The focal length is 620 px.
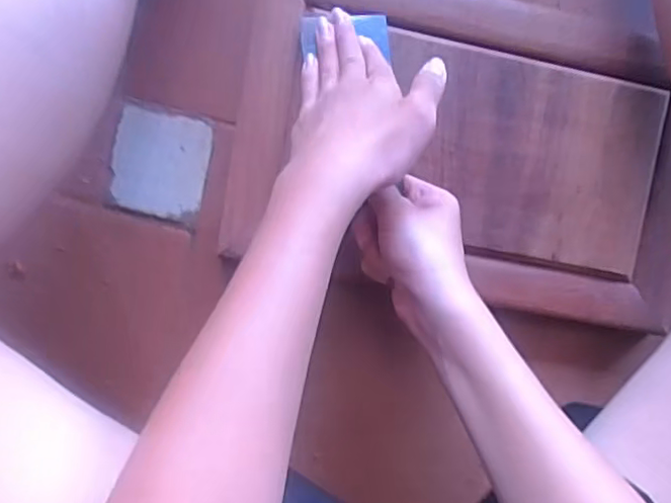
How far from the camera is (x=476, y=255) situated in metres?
0.482

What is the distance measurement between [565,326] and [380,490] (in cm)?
20.9

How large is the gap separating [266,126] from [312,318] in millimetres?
211

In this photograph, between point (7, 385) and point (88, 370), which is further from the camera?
point (88, 370)

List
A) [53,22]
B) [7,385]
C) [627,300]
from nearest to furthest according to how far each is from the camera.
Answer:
[7,385] → [53,22] → [627,300]

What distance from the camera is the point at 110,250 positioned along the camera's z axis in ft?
1.687

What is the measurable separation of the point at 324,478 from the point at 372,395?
0.080 metres

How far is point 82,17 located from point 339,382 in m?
0.307

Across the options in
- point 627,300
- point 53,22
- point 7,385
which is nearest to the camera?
point 7,385

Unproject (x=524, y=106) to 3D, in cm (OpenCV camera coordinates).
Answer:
(14.9, -11.3, 48.4)

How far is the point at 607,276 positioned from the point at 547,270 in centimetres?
5.2

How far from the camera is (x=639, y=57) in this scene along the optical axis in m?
0.494

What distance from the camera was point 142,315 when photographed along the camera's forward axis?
0.513 meters

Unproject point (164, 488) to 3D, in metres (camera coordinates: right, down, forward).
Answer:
(-0.070, 0.098, 0.254)

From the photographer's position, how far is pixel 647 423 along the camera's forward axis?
351mm

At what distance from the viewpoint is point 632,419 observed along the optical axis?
14.18 inches

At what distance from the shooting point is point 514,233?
18.90 inches

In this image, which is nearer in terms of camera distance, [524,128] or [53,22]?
[53,22]

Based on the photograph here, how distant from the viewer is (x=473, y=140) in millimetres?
484

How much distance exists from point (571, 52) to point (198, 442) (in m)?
0.414

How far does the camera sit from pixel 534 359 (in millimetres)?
510

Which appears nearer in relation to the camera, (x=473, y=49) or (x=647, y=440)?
(x=647, y=440)

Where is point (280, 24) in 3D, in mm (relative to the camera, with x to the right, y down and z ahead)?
(-39, -169, 492)
